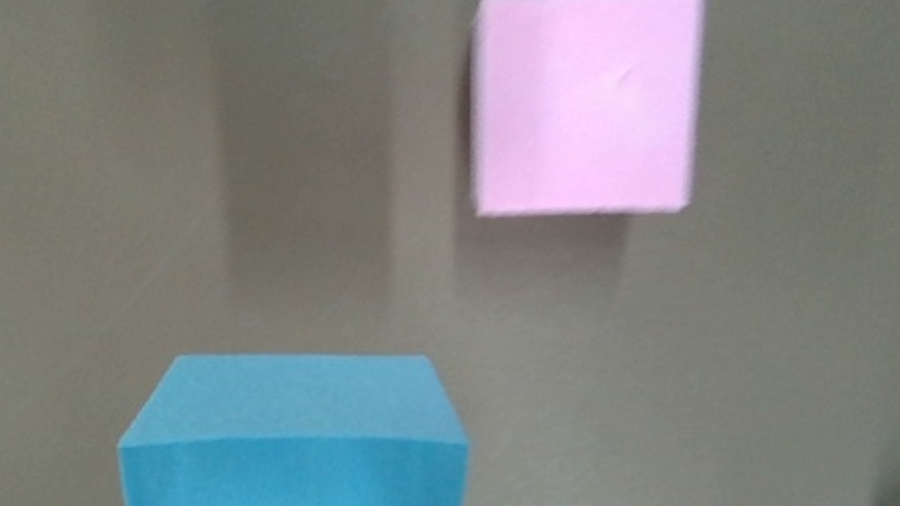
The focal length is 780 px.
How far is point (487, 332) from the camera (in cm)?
29.9
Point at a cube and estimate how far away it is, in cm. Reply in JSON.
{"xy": [585, 73], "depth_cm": 22.1}
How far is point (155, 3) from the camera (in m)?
0.29
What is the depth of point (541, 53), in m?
0.22
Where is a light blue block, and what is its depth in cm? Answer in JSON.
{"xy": [294, 484], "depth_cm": 12.8}
